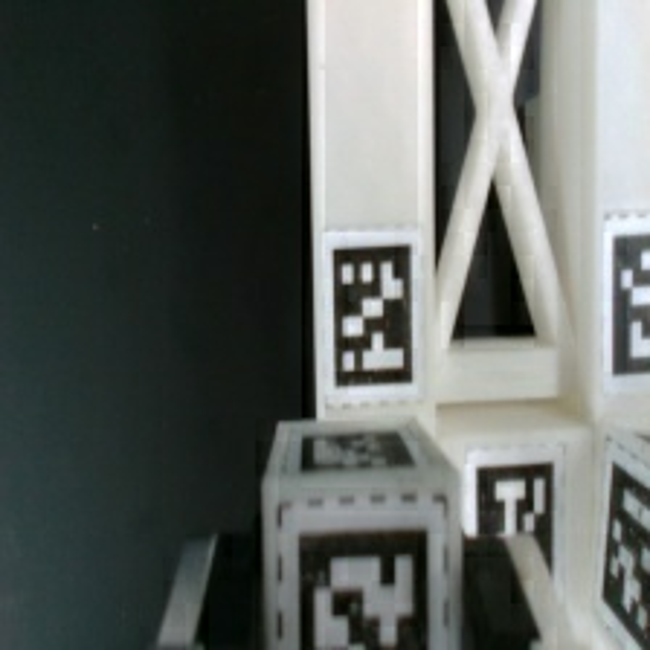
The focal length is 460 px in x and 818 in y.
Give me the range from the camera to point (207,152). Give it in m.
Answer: 0.211 m
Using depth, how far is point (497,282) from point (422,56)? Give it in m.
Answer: 0.120 m
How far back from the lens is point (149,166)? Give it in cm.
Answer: 21.1 cm
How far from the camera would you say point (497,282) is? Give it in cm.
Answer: 21.4 cm
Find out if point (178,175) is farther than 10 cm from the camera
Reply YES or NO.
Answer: YES
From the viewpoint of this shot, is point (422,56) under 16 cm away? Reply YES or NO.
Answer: YES
